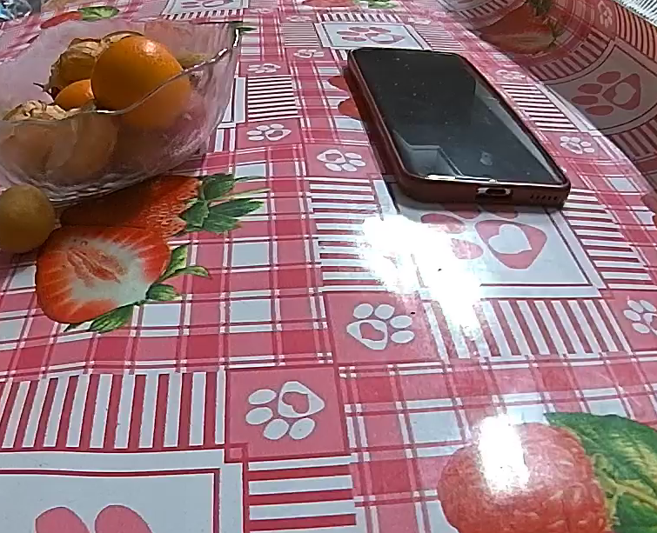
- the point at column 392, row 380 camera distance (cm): 14
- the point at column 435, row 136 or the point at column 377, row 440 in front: point at column 377, row 440
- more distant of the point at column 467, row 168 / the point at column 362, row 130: point at column 362, row 130
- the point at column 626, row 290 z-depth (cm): 18
